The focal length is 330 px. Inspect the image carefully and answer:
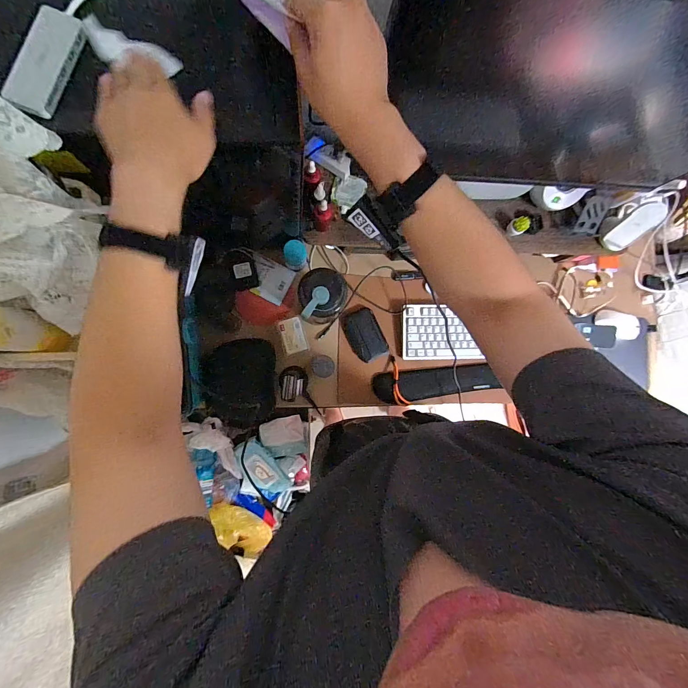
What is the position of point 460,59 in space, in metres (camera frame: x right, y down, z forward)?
(0.307, -0.745, 0.856)

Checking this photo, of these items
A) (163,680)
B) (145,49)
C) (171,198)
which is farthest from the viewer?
(145,49)

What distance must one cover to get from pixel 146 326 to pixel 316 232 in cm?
47.7

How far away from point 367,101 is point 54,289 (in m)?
0.346

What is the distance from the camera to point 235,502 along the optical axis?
2.937ft

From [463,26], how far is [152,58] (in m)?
0.839

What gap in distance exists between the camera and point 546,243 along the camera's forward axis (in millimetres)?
817

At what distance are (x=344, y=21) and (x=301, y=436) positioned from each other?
2.936ft

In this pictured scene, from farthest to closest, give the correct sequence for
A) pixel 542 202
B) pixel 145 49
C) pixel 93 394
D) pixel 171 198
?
pixel 542 202, pixel 145 49, pixel 171 198, pixel 93 394

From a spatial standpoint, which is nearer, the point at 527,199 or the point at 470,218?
the point at 470,218

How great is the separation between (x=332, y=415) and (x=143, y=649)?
1.212 meters

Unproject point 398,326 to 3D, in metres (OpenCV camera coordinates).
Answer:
(0.135, -0.042, 0.809)

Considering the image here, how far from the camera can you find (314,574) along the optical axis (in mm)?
285

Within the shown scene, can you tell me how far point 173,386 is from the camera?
1.059 feet

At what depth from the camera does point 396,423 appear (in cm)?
64.9

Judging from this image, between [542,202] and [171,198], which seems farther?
[542,202]

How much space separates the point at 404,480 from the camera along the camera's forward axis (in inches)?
13.01

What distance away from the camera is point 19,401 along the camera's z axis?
417mm

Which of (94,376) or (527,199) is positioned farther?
(527,199)

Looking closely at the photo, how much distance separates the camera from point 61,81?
1.130ft

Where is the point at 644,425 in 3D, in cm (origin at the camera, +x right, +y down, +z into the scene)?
(21.9, 5.9, 24.0)

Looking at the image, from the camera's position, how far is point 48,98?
339mm

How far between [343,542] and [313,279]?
425 millimetres
